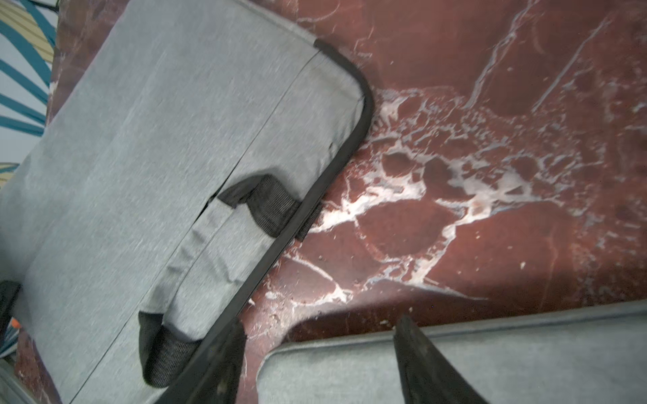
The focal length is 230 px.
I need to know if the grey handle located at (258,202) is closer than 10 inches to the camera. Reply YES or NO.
YES
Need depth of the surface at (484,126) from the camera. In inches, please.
6.8
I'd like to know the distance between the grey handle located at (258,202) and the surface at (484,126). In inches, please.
7.6
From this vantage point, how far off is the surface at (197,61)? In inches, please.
8.9
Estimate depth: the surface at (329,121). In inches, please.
7.7
